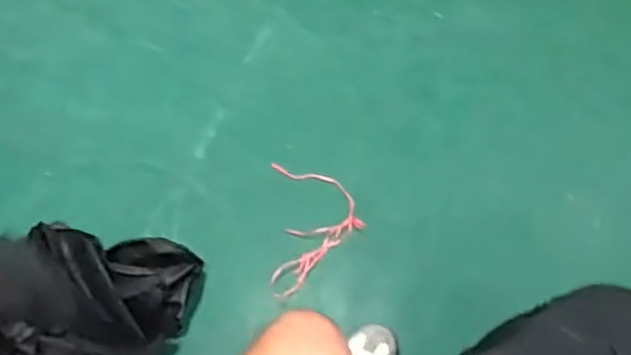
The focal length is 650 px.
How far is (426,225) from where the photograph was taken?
1.208m

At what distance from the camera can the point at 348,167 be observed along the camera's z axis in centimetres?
129.0

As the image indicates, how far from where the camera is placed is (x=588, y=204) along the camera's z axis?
1.198 meters

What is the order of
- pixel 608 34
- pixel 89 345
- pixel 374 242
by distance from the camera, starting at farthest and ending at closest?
pixel 608 34 > pixel 374 242 > pixel 89 345

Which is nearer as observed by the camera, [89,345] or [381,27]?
[89,345]

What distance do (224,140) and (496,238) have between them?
0.577 m

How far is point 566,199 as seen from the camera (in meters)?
1.208

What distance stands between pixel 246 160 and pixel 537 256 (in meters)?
0.588

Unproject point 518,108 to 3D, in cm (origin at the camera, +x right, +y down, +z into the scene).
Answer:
(41.1, -13.9, 131.2)

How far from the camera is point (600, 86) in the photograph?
128.2cm

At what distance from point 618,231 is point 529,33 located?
0.510 meters

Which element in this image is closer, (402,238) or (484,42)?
(402,238)

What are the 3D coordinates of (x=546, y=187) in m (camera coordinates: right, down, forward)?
(0.438, 0.019, 1.226)

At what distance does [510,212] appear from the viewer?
1.215m

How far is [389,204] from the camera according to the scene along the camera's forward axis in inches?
48.72

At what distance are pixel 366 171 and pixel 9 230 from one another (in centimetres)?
68.2

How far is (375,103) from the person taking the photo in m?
1.379

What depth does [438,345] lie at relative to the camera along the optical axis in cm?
107.2

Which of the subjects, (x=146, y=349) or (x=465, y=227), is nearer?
(x=146, y=349)

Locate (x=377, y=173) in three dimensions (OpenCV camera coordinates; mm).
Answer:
(122, -8, 1277)

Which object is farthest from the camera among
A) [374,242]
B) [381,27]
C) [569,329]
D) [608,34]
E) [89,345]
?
[381,27]

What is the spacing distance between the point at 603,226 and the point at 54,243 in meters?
0.972

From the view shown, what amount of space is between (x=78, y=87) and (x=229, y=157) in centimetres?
40.0
